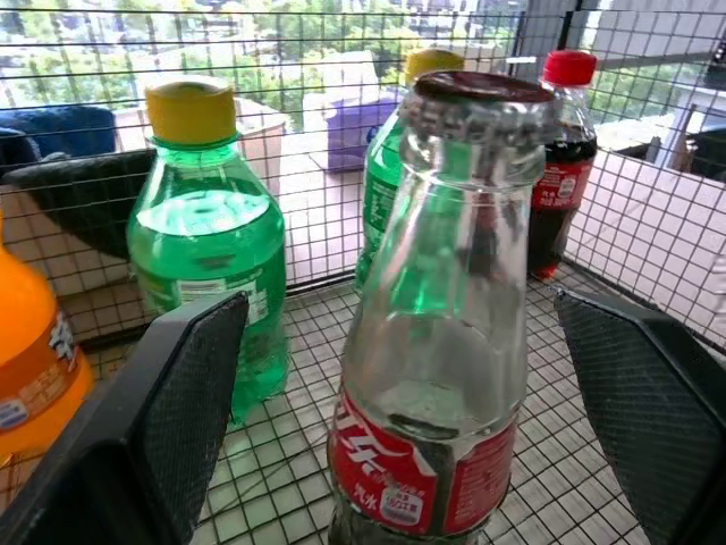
Q: Pixel <151, 191> nearer to the lens than pixel <584, 65>? (yes/no)
A: Yes
Q: For this image, determine the depth of pixel <518, 505>. In mm, please. No need to be exact.
A: 207
Q: How far off is pixel <644, 496> from whoever took this picture in mm? No need to be exact.
A: 71
Q: How far does pixel <342, 477> lie from the point of view of this shot in mm? No need to be exact.
A: 129
Q: Pick the nearer of pixel <370, 387> and pixel <551, 200>.
A: pixel <370, 387>
